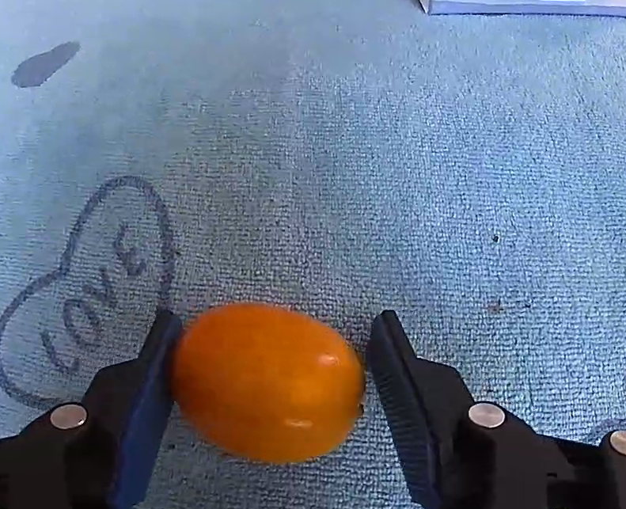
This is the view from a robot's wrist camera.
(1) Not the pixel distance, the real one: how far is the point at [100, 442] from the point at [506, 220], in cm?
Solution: Estimated: 12.5 cm.
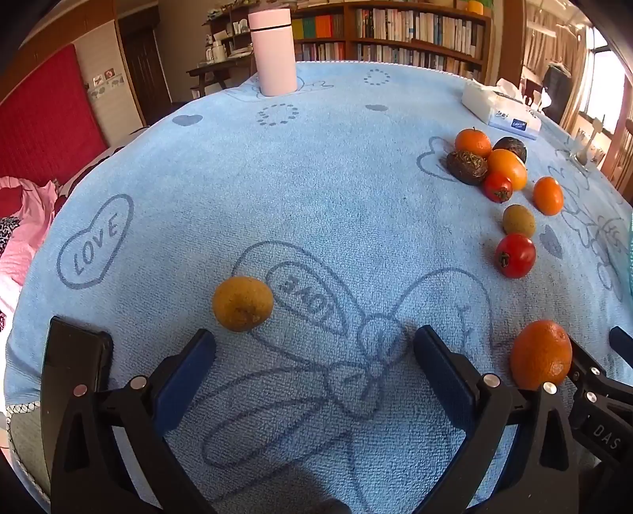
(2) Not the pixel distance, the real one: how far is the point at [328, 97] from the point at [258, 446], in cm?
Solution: Estimated: 37.4 cm.
